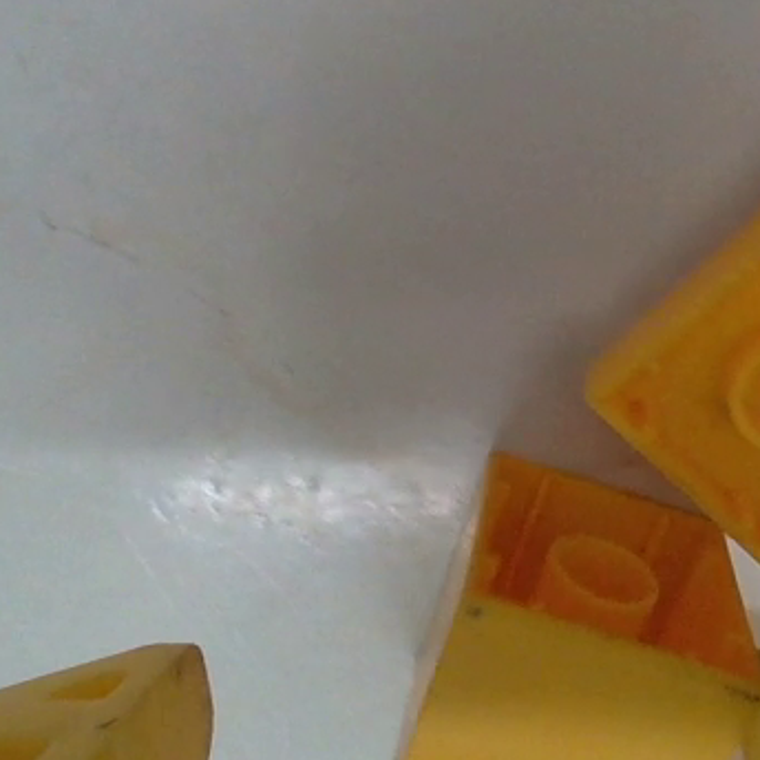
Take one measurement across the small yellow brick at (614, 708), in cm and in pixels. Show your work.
Physical size ≈ 3.1 cm
Edge pixels: (443, 656), (738, 746)
Size in the image = sqrt((738 - 443)^2 + (746 - 656)^2) = 308 px
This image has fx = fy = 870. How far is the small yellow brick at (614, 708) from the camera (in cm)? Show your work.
Depth = focal length * physical size / size in the image = 870 * 3.1 / 308 = 8.8 cm
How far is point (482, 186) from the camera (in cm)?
10.0
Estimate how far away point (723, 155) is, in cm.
9.5
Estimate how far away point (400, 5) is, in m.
0.094
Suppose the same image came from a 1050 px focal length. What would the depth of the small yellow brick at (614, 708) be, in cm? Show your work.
Depth = focal length * physical size / size in the image = 1050 * 3.1 / 308 = 10.6 cm
